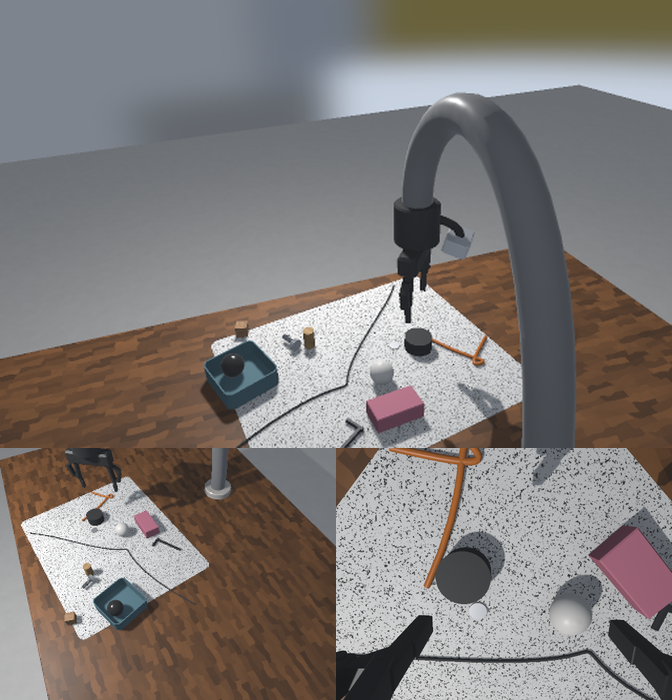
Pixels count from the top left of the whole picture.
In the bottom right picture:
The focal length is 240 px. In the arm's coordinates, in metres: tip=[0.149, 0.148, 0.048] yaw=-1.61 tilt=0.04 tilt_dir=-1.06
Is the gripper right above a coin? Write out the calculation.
Coin: pixel (478, 611)
Spot straight below the gripper: (508, 567)
Gap right in the picture ≈ -0.032 m
Gap up in the picture ≈ -0.049 m
Picture right, in the arm's axes = (cos(yaw), sin(yaw)) = (cos(-1.61), sin(-1.61)) = (-0.039, -0.999)
Picture up, in the arm's axes = (-sin(yaw), cos(yaw)) = (0.999, -0.039)
Move = gap right × picture right + gap up × picture up = -0.032 × (-0.039, -0.999) + (-0.049) × (0.999, -0.039) = (-0.048, 0.034) m
Goal = tip + move = (0.149, 0.148) + (-0.048, 0.034) = (0.101, 0.182) m
Distance to move = √((-0.048)² + 0.034²) = 0.059 m
Lined up (within 0.02 m)? 0.059 ≥ 0.02, so no
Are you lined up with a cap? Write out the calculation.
Cap: pixel (464, 575)
Spot straight below the gripper: (508, 567)
Gap right in the picture ≈ -0.044 m
Gap up in the picture ≈ -0.003 m
Picture right, in the arm's axes = (cos(yaw), sin(yaw)) = (cos(-1.61), sin(-1.61)) = (-0.039, -0.999)
Picture up, in the arm's axes = (-sin(yaw), cos(yaw)) = (0.999, -0.039)
Move = gap right × picture right + gap up × picture up = -0.044 × (-0.039, -0.999) + (-0.003) × (0.999, -0.039) = (-0.001, 0.044) m
Goal = tip + move = (0.149, 0.148) + (-0.001, 0.044) = (0.148, 0.192) m
Distance to move = √((-0.001)² + 0.044²) = 0.044 m
Lined up (within 0.02 m)? 0.044 ≥ 0.02, so no
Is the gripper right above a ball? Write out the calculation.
Ball: pixel (570, 614)
Spot straight below the gripper: (508, 567)
Gap right in the picture ≈ 0.057 m
Gap up in the picture ≈ -0.035 m
Picture right, in the arm's axes = (cos(yaw), sin(yaw)) = (cos(-1.61), sin(-1.61)) = (-0.039, -0.999)
Picture up, in the arm's axes = (-sin(yaw), cos(yaw)) = (0.999, -0.039)
Move = gap right × picture right + gap up × picture up = 0.057 × (-0.039, -0.999) + (-0.035) × (0.999, -0.039) = (-0.037, -0.056) m
Goal = tip + move = (0.149, 0.148) + (-0.037, -0.056) = (0.112, 0.092) m
Distance to move = √((-0.037)² + (-0.056)²) = 0.067 m
Lined up (within 0.02 m)? 0.067 ≥ 0.02, so no
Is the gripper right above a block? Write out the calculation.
Block: pixel (635, 570)
Spot straight below the gripper: (508, 567)
Gap right in the picture ≈ 0.118 m
Gap up in the picture ≈ 0.007 m
Picture right, in the arm's axes = (cos(yaw), sin(yaw)) = (cos(-1.61), sin(-1.61)) = (-0.039, -0.999)
Picture up, in the arm's axes = (-sin(yaw), cos(yaw)) = (0.999, -0.039)
Move = gap right × picture right + gap up × picture up = 0.118 × (-0.039, -0.999) + 0.007 × (0.999, -0.039) = (0.002, -0.118) m
Goal = tip + move = (0.149, 0.148) + (0.002, -0.118) = (0.151, 0.030) m
Distance to move = √(0.002² + (-0.118)²) = 0.118 m
Lined up (within 0.02 m)? 0.118 ≥ 0.02, so no
